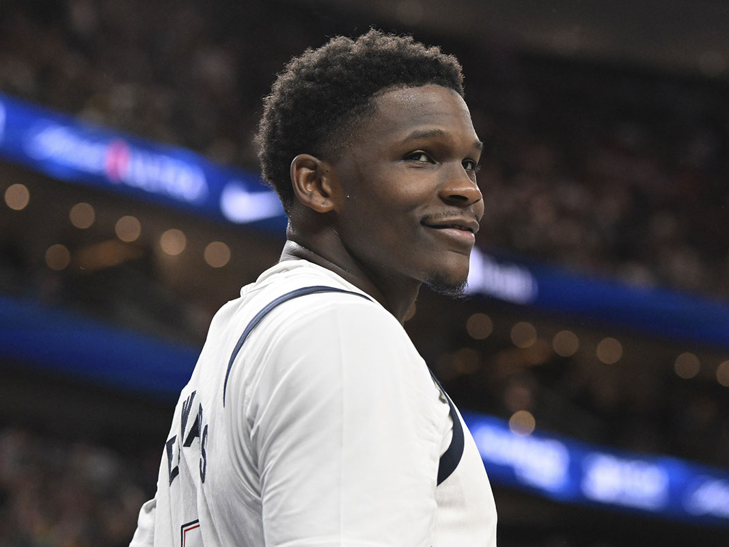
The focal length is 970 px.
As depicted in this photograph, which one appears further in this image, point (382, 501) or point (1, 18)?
point (1, 18)

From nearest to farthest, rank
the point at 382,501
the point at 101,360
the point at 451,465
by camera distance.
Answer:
the point at 382,501
the point at 451,465
the point at 101,360

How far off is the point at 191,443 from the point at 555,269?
1246 centimetres

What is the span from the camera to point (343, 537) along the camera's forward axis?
121 cm

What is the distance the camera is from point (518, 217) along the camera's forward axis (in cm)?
1397

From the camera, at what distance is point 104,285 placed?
12.1m

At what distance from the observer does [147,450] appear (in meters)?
12.0

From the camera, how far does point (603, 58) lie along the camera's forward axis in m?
18.7

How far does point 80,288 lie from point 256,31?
6.25 m

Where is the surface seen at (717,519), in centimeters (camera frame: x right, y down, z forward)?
(472, 329, 1299)

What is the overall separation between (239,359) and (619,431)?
12730 mm

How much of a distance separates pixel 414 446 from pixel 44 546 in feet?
24.6

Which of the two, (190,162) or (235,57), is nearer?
(190,162)

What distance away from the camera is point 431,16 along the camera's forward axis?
17.2 metres

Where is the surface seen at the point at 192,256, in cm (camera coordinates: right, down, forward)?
(-276, -28, 1560)

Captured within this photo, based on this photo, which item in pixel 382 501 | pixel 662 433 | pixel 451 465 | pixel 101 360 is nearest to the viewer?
pixel 382 501

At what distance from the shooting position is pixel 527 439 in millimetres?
12334

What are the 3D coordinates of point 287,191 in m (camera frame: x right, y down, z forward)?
(-0.15, -0.16, 1.92)

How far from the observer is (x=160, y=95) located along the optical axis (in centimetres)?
1287

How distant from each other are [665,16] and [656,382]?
6.35 meters

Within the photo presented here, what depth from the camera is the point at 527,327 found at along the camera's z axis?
16.3m

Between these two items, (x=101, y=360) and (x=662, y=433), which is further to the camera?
(x=662, y=433)

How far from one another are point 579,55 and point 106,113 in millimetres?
10271
